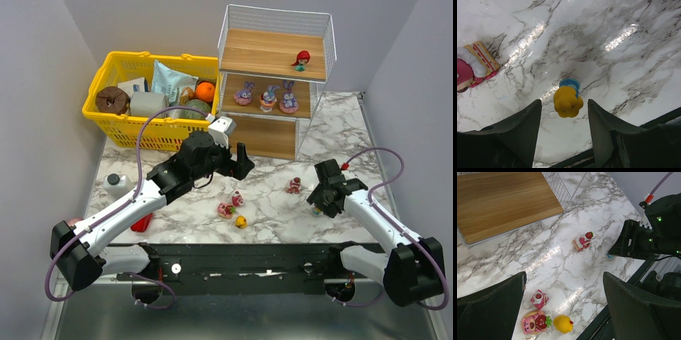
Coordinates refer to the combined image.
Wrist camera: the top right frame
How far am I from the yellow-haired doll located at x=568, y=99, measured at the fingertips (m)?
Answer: 0.019 m
